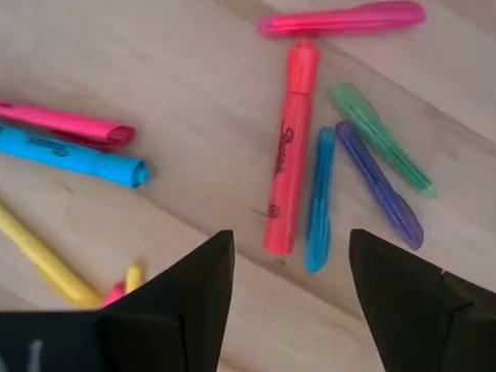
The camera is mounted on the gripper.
**Question:** Is the green marker at x=354, y=107 leftwards compared to the claw?
**Answer:** no

**Question:** would 0.2 m of forward travel leave the gripper short of the green marker at x=354, y=107
**Answer:** no

**Question:** Should the gripper go up or down in the onboard camera view so it's aimed squarely at the green marker at x=354, y=107? Use a full sentence.
**Answer:** In the wrist camera frame, the gripper points at the green marker at x=354, y=107 by going up.

